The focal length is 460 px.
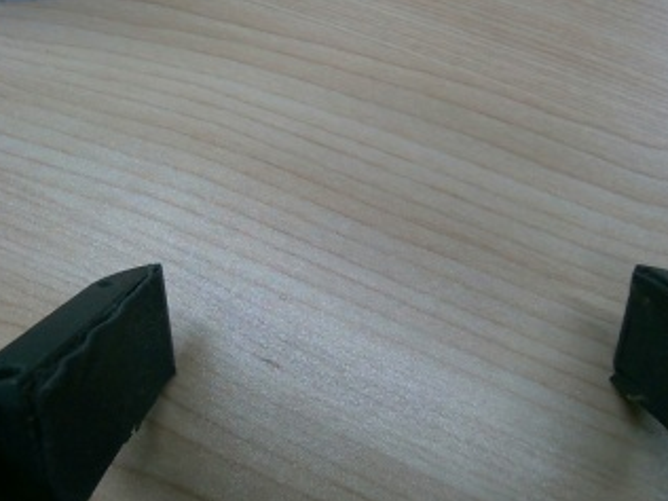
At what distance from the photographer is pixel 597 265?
0.101 m

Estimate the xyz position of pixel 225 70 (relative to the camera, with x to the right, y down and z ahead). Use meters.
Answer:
(-0.031, -0.052, 0.133)

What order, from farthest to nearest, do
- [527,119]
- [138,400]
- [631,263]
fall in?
1. [527,119]
2. [631,263]
3. [138,400]

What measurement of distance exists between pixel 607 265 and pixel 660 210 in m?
0.022

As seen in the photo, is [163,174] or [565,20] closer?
[163,174]

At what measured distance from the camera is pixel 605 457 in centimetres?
8.4

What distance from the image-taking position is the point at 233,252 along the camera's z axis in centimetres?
10.6

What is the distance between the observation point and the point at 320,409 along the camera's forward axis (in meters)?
0.090

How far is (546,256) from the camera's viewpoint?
0.337ft

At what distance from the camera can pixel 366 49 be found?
135mm

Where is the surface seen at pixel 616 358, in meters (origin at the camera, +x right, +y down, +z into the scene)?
(0.056, 0.021, 0.088)

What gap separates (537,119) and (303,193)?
6.6 centimetres

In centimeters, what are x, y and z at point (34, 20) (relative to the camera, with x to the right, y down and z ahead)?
(-9.3, -7.2, 14.6)

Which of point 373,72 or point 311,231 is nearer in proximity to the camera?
point 311,231

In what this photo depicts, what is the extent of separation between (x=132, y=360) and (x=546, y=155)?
105mm

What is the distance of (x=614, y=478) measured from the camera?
82 millimetres

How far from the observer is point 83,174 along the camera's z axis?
118 millimetres

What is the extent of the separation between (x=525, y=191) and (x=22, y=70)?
144 mm

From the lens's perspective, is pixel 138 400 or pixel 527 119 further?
pixel 527 119

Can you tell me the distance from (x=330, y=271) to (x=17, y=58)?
11.6cm

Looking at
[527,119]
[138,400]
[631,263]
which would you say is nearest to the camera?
[138,400]

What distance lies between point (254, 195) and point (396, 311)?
0.146 feet

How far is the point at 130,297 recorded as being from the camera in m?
0.074
